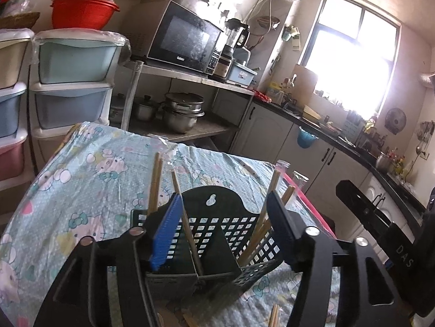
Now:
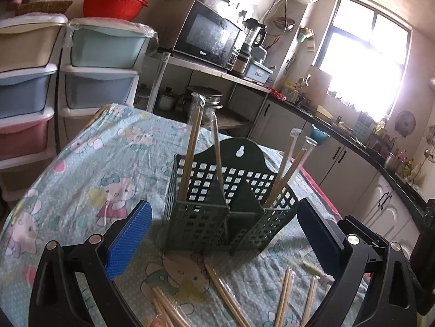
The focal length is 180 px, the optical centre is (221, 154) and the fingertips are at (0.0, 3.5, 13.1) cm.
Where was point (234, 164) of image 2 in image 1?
[205, 214]
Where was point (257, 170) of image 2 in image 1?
[233, 216]
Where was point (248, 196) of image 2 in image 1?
[222, 252]
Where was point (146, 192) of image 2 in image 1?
[115, 234]
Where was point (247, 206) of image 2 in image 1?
[221, 261]
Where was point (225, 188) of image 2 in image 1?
[198, 237]
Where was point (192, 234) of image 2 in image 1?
[163, 292]
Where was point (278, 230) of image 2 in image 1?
[262, 275]
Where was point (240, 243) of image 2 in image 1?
[219, 291]
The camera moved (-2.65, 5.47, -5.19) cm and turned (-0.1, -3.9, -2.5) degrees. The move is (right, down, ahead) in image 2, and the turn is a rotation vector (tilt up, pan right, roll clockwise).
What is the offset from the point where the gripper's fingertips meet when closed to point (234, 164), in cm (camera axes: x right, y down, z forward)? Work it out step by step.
Same point in image 1: (205, 214)
Lens distortion: small
Without the rotation = (205, 214) rotated by (0.1, 3.9, 2.5) degrees = (215, 213)
Shift in y = 213 − 164 = 49 px
Pixels from centre = 213 − 154 = 59 px
Depth = (focal length × move down − pixels from centre × move ahead) ÷ shift = (180 × 5.47 − 59 × (-5.19)) ÷ 49 = (984.6 − (-306.21)) ÷ 49 = 1290.81 ÷ 49 = 26.3 cm
Right of the camera = (x − centre x) × depth ÷ focal length = (234 − 221) × 26.3 ÷ 180 = 1.9 cm
Down from the camera = (y − centre y) × depth ÷ focal length = (164 − 154) × 26.3 ÷ 180 = 1.5 cm
Offset = (right, down, depth) − fingertips = (1.9, 1.5, 26.3) − (0.0, 3.5, 13.1) = (1.9, -2.0, 13.2) cm
Between the fingers? no
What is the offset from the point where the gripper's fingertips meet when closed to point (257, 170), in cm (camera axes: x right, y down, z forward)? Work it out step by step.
Same point in image 1: (233, 216)
Lens distortion: small
Without the rotation = (233, 216) rotated by (0.1, 3.9, 2.5) degrees = (243, 217)
Shift in y = 217 − 170 = 47 px
Pixels from centre = 217 − 154 = 63 px
Depth = (focal length × move down − pixels from centre × move ahead) ÷ shift = (180 × 5.47 − 63 × (-5.19)) ÷ 47 = (984.6 − (-326.97)) ÷ 47 = 1311.57 ÷ 47 = 27.9 cm
Right of the camera = (x − centre x) × depth ÷ focal length = (257 − 221) × 27.9 ÷ 180 = 5.6 cm
Down from the camera = (y − centre y) × depth ÷ focal length = (170 − 154) × 27.9 ÷ 180 = 2.5 cm
Offset = (right, down, depth) − fingertips = (5.6, 2.5, 27.9) − (0.0, 3.5, 13.1) = (5.6, -1.0, 14.8) cm
Between the fingers? no
